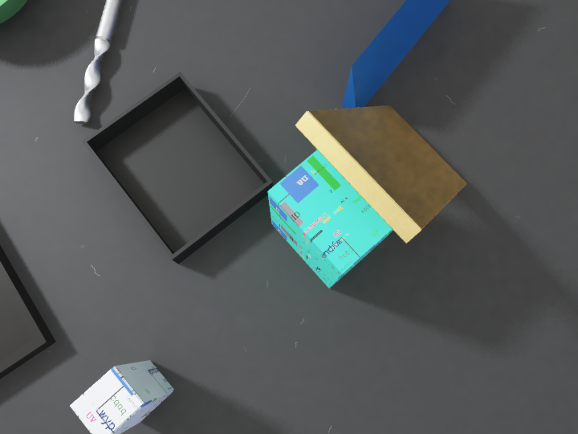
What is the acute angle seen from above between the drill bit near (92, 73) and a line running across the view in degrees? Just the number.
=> 80
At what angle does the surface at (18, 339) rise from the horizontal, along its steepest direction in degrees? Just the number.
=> 0
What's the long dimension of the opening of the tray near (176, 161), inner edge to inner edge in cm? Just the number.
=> 9
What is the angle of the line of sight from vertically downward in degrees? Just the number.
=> 13
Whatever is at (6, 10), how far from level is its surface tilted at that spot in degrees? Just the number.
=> 74
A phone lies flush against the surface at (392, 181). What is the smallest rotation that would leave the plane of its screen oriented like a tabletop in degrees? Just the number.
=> 52
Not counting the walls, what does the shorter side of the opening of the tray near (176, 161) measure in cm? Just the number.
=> 7
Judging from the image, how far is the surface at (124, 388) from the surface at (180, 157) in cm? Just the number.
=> 15
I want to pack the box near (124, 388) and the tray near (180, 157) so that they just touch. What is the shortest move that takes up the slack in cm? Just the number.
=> 6
